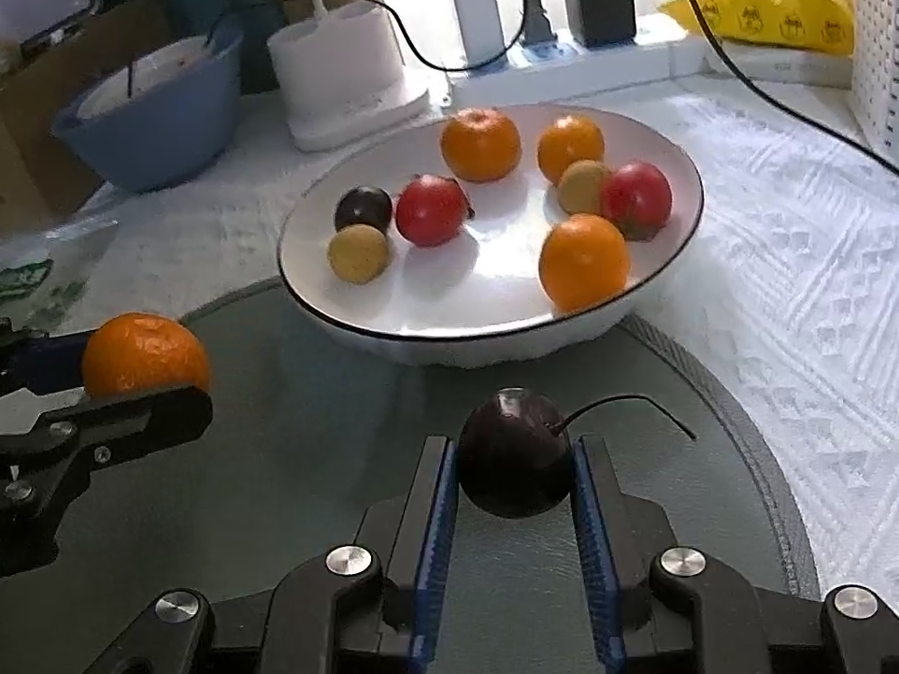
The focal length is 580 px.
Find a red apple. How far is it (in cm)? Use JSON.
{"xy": [434, 206], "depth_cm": 23.5}
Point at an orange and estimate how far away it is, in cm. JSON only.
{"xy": [584, 257], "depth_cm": 18.8}
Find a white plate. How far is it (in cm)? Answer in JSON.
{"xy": [470, 303], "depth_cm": 22.0}
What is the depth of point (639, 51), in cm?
34.9
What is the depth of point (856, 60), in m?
0.278
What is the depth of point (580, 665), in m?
0.125
